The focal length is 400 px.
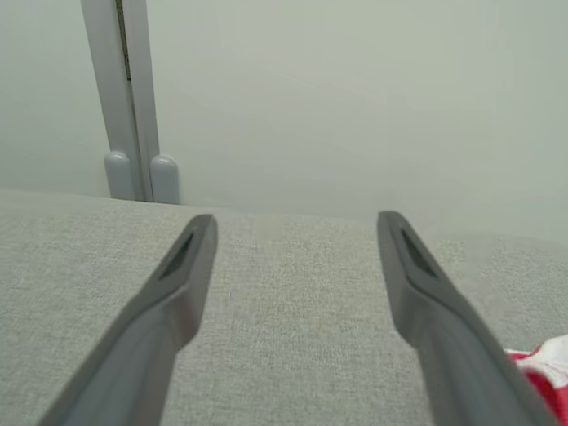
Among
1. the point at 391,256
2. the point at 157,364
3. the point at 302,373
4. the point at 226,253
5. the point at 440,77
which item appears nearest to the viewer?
the point at 157,364

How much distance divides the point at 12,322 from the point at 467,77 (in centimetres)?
54.6

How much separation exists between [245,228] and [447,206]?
448 millimetres

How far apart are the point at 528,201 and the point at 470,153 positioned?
145mm

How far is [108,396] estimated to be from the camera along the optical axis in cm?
6.1

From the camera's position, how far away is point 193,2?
0.469 m

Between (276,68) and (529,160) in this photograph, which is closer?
(276,68)

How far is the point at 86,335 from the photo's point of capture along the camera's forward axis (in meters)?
0.225

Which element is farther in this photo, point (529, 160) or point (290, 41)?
point (529, 160)

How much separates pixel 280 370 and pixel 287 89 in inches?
15.78

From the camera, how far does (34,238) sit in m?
0.279

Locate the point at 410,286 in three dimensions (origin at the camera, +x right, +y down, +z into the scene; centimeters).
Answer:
(2.6, 1.5, 8.4)

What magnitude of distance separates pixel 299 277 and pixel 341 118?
33.8cm

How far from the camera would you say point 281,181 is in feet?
2.079

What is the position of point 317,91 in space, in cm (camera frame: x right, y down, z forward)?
(4.4, -16.4, 53.8)

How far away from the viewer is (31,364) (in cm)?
20.7

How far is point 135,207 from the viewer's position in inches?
12.88

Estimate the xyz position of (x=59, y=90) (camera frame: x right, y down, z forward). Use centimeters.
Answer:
(-31.1, -17.0, 54.4)

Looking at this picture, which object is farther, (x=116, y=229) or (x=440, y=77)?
(x=440, y=77)

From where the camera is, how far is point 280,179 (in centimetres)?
63.2

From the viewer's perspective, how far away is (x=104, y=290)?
0.251m

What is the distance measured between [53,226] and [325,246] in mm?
203

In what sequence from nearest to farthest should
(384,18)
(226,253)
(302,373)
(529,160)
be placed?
(302,373) < (226,253) < (384,18) < (529,160)
